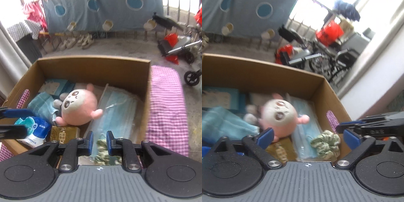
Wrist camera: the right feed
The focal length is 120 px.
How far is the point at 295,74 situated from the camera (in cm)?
32.4

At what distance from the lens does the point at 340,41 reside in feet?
4.749

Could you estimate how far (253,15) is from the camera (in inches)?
41.33

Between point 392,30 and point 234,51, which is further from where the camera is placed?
point 234,51

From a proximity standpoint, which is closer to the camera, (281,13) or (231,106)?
(231,106)

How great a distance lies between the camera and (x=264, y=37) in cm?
135.7

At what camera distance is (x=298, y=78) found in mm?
340

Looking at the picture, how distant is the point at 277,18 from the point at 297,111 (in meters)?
1.422

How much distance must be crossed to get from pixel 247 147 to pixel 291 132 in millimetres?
188

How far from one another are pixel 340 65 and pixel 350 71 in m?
0.129

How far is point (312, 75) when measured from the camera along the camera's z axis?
35.1 centimetres

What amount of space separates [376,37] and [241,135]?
3.888ft

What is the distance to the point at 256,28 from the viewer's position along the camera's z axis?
3.968ft

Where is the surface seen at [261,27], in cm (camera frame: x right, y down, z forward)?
(-54.5, -93.7, 122.5)

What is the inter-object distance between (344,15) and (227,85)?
151.0cm

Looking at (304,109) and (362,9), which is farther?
(362,9)

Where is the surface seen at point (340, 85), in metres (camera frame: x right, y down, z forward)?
(0.405, -0.173, 1.209)

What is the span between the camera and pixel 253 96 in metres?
0.300

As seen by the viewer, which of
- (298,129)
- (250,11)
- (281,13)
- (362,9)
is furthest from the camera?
(362,9)

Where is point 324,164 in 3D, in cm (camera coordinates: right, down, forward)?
(1.3, 3.8, 6.2)

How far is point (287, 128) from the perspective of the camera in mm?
245

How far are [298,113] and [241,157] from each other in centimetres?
26.6

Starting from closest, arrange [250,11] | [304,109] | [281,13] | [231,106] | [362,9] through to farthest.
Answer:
[231,106] < [304,109] < [250,11] < [281,13] < [362,9]
